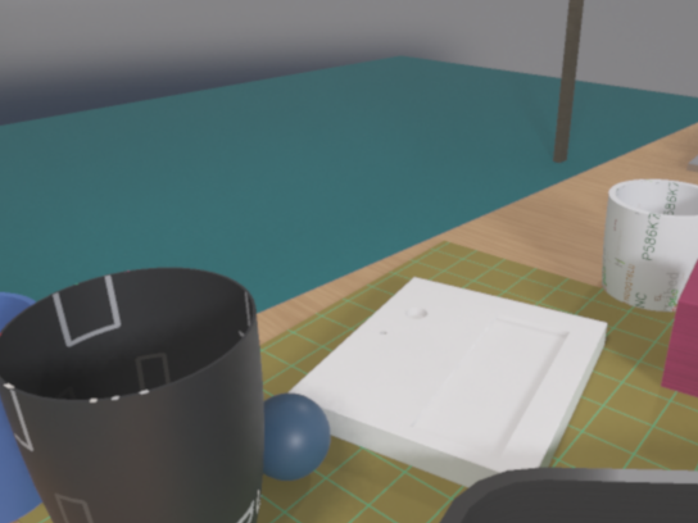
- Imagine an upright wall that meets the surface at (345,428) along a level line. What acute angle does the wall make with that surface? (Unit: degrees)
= 0
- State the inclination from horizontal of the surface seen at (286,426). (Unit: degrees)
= 37
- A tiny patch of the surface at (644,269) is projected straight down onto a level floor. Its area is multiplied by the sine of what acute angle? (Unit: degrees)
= 3
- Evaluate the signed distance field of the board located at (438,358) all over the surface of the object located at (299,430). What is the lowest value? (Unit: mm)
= 10
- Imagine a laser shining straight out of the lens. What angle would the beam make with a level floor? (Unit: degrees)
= 26
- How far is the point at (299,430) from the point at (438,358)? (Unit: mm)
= 115
